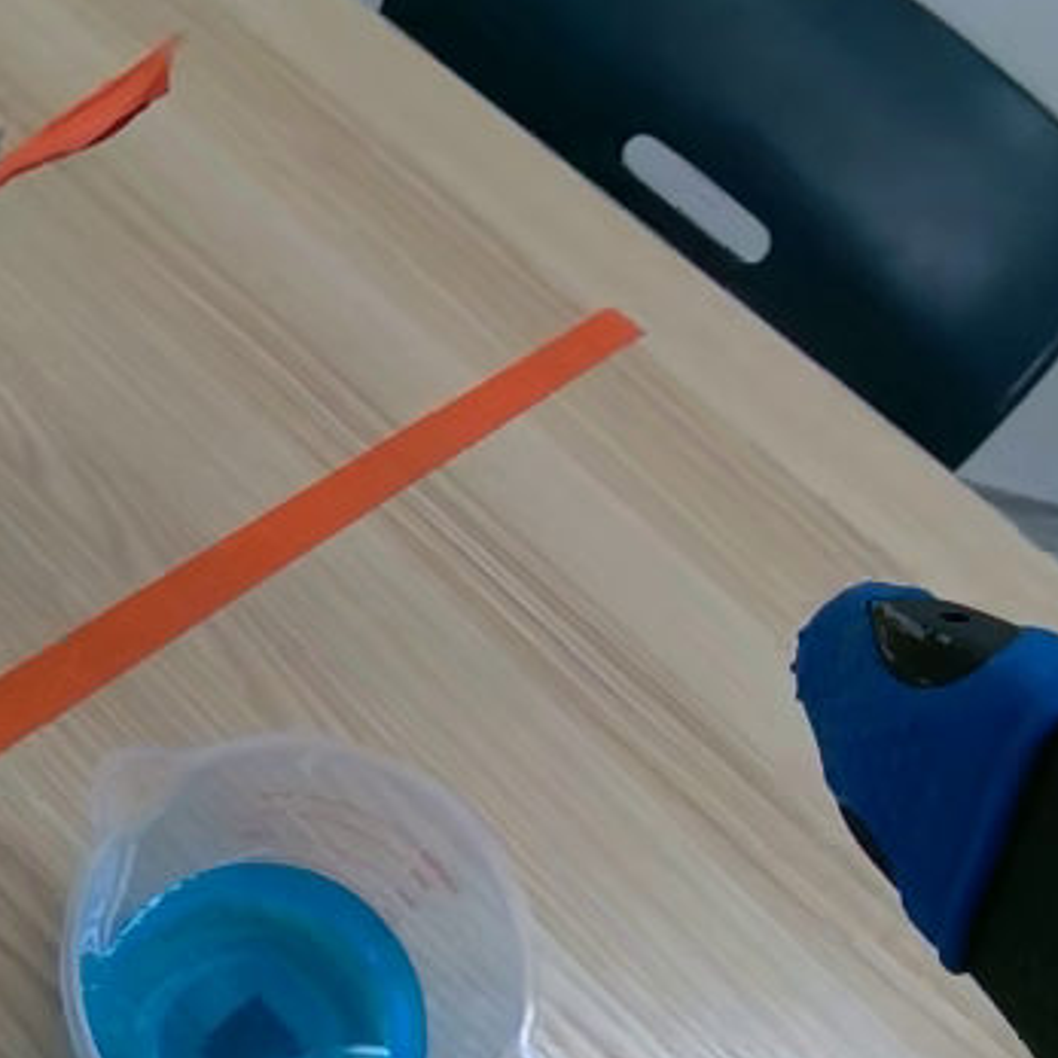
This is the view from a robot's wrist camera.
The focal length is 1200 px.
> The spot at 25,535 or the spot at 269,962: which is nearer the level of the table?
spot at 25,535
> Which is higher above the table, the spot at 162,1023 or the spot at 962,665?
spot at 962,665
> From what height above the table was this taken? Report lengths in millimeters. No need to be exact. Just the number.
319
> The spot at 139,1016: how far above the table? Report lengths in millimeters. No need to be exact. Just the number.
32
